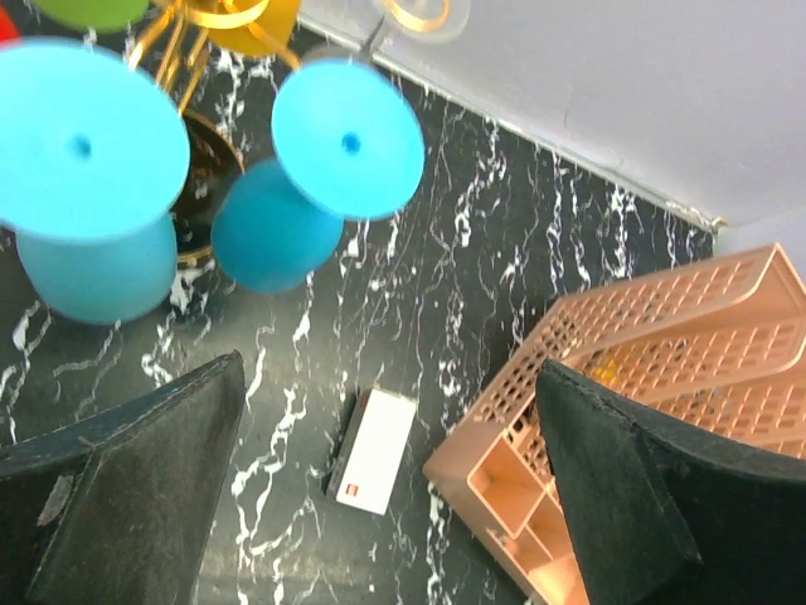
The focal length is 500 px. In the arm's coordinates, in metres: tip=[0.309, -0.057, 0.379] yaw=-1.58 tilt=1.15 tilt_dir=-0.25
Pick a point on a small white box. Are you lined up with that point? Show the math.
Small white box: at (370, 454)
Spot straight below the gripper: (207, 399)
Offset right in the image: about 0.153 m
Offset up in the image: about -0.051 m
Image right, in the arm's axes = (cos(yaw), sin(yaw)) = (cos(-1.58), sin(-1.58)) = (-0.009, -1.000)
Image up, in the arm's axes = (-sin(yaw), cos(yaw)) = (1.000, -0.009)
Move = offset right * image right + offset up * image up = 0.153 * (-0.009, -1.000) + (-0.051) * (1.000, -0.009) = (-0.052, -0.153) m
Goal = tip + move = (0.309, -0.057) + (-0.052, -0.153) = (0.257, -0.210) m
Distance to move = sqrt((-0.052)^2 + (-0.153)^2) = 0.162 m
Lined up (within 0.02 m)? 0.162 >= 0.02, so no
